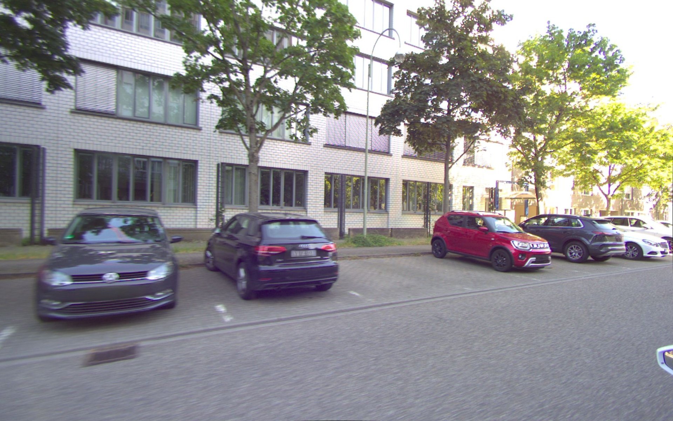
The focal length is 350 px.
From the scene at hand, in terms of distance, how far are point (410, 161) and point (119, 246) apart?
1964 cm

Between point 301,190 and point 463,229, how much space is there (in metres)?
11.7

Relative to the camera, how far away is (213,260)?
8.11 m

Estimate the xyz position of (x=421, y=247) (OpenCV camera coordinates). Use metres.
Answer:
(3.14, 1.27, 13.11)

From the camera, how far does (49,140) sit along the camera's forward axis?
1332 cm

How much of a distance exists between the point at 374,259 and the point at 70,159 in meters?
12.6

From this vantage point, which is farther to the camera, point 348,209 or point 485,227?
point 348,209

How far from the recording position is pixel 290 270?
18.5ft

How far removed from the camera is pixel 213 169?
53.7ft

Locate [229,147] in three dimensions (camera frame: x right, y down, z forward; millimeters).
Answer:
(-5324, -3041, 16719)

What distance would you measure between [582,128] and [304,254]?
17762mm

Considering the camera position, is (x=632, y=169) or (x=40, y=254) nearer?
(x=40, y=254)

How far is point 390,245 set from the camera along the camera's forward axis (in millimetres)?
13562

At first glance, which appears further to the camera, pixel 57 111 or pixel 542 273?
pixel 57 111

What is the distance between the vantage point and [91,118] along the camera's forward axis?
550 inches

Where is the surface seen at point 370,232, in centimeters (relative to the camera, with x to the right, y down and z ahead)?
(131, 76, 1433)

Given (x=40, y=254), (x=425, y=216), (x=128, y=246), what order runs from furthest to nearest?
(x=425, y=216) → (x=40, y=254) → (x=128, y=246)

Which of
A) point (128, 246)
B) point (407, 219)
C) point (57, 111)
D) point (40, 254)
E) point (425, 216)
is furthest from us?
point (407, 219)

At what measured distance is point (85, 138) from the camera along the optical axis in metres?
13.9

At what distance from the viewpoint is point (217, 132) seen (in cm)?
1642

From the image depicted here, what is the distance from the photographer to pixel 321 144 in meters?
19.3

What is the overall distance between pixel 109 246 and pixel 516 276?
8.63 metres

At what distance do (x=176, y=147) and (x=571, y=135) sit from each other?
61.0 feet
